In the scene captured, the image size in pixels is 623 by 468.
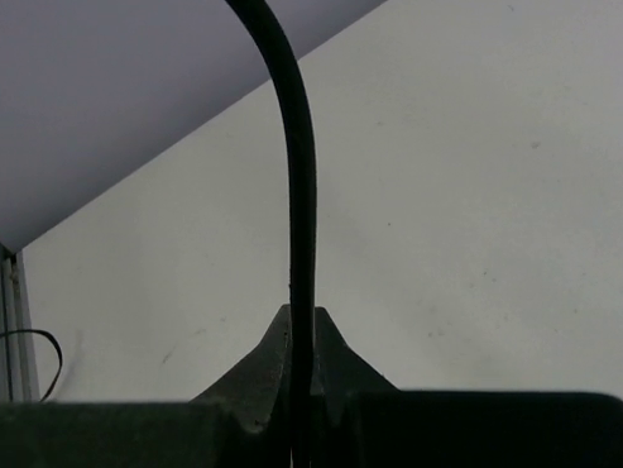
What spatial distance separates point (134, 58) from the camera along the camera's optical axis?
53.7cm

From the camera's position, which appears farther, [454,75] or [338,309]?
[454,75]

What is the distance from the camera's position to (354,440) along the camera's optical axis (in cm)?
3.4

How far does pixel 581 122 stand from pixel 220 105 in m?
0.404

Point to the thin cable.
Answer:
(297,177)

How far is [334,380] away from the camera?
8.5 centimetres

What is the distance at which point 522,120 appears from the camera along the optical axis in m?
0.416

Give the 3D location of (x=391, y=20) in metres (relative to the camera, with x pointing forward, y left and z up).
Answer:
(0.575, -0.092, 0.247)

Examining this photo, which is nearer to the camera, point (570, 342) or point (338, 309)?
point (570, 342)

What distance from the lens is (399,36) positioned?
1.807ft

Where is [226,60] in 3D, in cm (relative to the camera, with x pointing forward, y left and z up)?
(59.1, 10.1, 20.8)

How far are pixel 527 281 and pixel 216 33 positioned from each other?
0.434 meters

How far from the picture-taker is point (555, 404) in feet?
0.111

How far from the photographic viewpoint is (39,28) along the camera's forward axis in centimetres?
47.6

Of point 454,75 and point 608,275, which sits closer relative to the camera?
point 608,275

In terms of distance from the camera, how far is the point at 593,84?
0.412 metres

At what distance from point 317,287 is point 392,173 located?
0.122 metres

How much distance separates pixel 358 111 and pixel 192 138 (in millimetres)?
199
